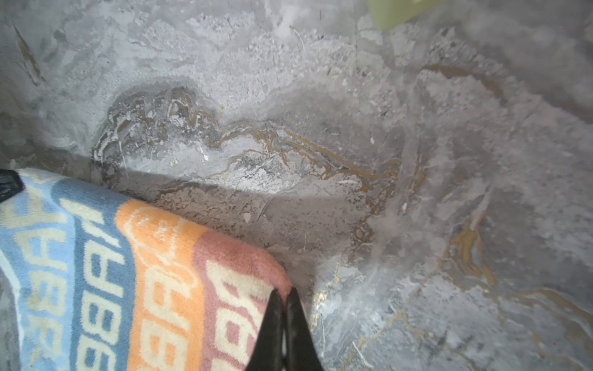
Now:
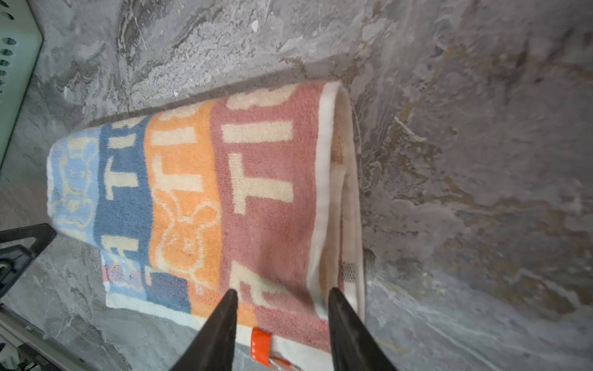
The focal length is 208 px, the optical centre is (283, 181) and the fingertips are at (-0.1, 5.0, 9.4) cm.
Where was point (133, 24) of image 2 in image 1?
[116, 146]
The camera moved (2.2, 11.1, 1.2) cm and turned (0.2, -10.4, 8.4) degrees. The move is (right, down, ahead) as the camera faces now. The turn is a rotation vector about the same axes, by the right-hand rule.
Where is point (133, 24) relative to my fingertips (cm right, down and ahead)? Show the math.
In image 1: (116, 146)
Lens distortion: small
With the camera's turn undone = (116, 146) rotated by (-0.2, 10.4, -8.4) degrees = (168, 170)
Shift in y = 170 - 24 = 146 px
Pixels from centre = 170 - 181 = -11 px
Depth = (focal length × move down - pixels from centre × move ahead) / shift = (208 × 11.1 - (-11) × 1.2) / 146 = (2308.8 - (-13.2)) / 146 = 2322 / 146 = 15.9 cm
Right of the camera ≈ -11.5 cm
Down from the camera ≈ -11.3 cm
Offset = (right, down, depth) - fingertips = (-11.5, -11.3, 15.9) - (-0.1, 5.0, 9.4) = (-11.4, -16.3, 6.5) cm
If I closed now, would that point be between the fingertips? no
